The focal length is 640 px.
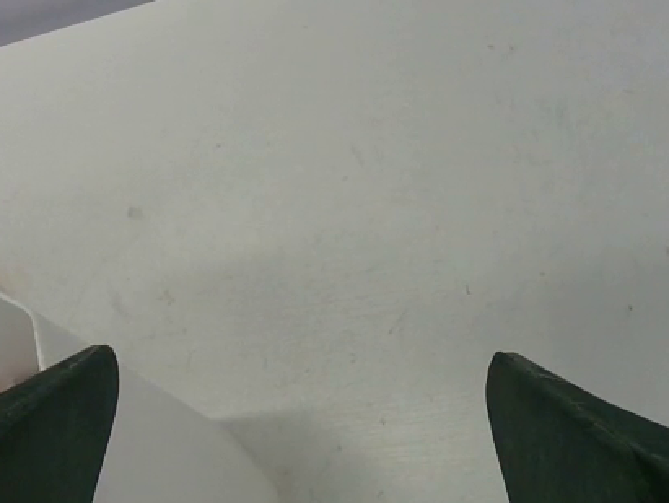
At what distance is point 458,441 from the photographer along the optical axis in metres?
0.439

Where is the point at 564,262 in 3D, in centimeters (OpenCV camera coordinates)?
(16.7, 0.9, 47.1)

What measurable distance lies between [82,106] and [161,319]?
27.0 centimetres

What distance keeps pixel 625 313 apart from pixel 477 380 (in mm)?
111

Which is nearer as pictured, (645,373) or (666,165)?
(645,373)

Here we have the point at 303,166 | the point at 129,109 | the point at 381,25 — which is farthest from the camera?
the point at 129,109

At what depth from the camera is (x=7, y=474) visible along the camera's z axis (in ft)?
0.299

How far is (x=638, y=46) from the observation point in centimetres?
52.6

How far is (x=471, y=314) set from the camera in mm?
473

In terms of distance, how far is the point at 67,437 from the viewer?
11.5cm

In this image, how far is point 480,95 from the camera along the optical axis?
0.545 meters

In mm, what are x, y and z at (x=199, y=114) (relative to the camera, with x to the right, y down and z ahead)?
(-130, -130, 617)

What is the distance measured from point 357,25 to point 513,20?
0.141m

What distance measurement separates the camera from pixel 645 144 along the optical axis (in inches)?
19.33

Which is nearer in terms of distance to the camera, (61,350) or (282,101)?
(61,350)

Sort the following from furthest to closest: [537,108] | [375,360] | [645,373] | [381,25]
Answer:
[381,25] > [537,108] > [375,360] > [645,373]

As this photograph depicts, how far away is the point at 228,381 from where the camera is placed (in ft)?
1.644

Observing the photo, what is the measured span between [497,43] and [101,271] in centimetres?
40.2

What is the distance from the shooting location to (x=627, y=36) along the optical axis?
532 mm

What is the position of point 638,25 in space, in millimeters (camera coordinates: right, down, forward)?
(247, -183, 533)

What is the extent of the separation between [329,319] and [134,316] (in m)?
0.176

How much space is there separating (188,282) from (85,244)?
0.395 feet

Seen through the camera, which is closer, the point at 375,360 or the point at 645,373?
the point at 645,373
